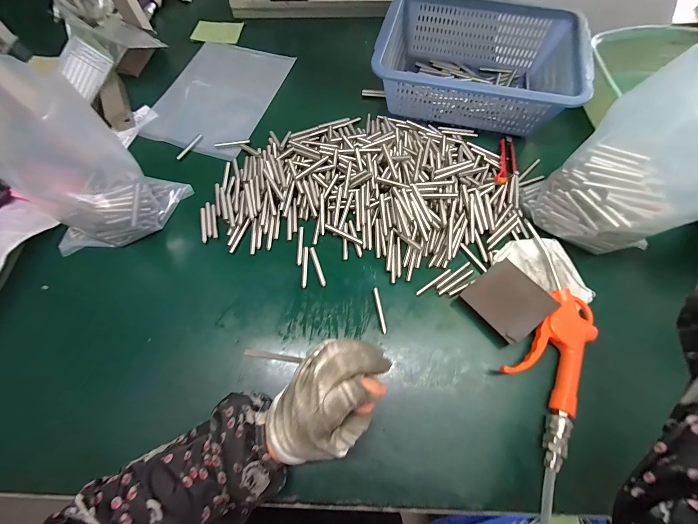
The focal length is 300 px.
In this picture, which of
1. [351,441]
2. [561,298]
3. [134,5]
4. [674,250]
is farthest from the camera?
[134,5]

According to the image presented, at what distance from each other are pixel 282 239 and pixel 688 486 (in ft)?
1.373

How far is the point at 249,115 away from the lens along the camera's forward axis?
0.514 metres

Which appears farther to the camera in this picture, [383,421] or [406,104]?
[406,104]

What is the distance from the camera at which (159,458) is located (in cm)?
27.3

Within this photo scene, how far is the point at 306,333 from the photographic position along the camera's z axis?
1.203 ft

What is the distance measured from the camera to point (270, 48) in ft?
2.042

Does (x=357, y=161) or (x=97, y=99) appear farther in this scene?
(x=97, y=99)

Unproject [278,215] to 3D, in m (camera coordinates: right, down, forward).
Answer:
(-0.103, -0.068, 0.430)

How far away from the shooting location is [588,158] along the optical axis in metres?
0.353

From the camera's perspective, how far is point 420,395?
0.337 m

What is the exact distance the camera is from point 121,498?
24.6cm

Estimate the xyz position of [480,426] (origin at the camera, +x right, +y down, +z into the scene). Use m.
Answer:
(0.146, 0.183, 0.327)

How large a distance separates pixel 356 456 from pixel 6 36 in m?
1.163

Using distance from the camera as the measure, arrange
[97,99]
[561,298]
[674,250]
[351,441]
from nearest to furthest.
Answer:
[351,441]
[561,298]
[674,250]
[97,99]

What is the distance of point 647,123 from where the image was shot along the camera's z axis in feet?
1.034

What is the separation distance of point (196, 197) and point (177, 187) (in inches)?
1.53

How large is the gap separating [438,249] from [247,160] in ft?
1.075

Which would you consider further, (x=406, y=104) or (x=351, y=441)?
(x=406, y=104)

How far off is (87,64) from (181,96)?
138 millimetres

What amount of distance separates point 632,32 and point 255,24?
69.8cm

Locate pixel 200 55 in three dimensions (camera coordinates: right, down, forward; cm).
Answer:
(-28.7, -40.0, 57.1)

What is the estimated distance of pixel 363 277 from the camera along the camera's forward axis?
0.392 metres
